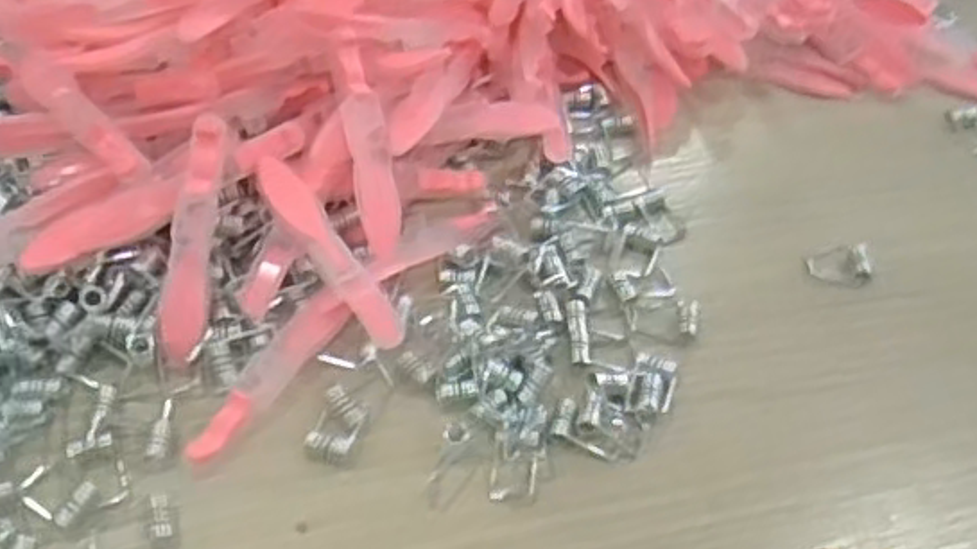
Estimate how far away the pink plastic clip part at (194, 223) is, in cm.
32.3
